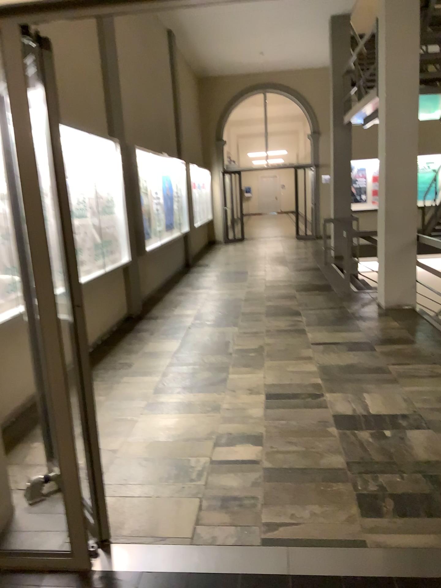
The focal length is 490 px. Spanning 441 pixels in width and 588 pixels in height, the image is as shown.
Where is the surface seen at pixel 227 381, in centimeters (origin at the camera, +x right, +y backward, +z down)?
(6, -390, 75)

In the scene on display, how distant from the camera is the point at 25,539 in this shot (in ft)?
7.17

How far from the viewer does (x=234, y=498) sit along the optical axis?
2.40m

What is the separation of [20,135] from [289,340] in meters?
3.50

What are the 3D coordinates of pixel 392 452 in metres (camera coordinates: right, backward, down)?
(0.96, -2.72, 0.92)

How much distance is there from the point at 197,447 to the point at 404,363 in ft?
6.69

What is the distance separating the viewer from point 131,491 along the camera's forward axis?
2.49 m

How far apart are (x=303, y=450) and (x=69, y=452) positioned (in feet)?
4.60

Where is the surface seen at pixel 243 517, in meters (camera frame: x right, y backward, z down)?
(0.11, -2.26, 1.06)

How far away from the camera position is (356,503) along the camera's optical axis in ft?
7.54

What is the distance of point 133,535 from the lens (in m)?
2.17

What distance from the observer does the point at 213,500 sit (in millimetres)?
2396

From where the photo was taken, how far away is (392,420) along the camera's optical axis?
10.2 feet

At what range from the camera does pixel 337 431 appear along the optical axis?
2.99 metres

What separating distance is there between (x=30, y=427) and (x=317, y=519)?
4.34ft

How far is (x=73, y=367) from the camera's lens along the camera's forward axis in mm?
2008

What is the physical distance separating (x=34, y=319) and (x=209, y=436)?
1.59 metres
